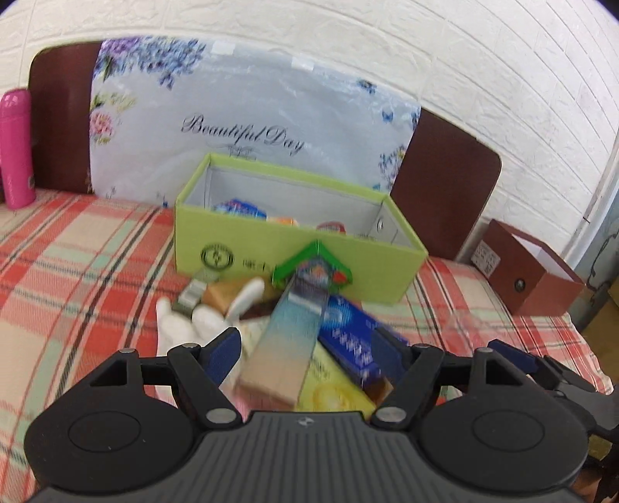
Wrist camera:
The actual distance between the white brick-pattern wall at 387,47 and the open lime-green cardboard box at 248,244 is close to 34.1 centimetres.
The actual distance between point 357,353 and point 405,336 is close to 13.4 centimetres.
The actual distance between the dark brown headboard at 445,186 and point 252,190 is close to 31.9 centimetres.
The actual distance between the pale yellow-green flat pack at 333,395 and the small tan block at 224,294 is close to 12.4 centimetres.
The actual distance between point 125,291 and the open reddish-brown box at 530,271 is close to 60.0 centimetres.
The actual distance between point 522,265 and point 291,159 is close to 44.2 centimetres.
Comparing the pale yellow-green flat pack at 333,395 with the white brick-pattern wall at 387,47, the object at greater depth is the white brick-pattern wall.
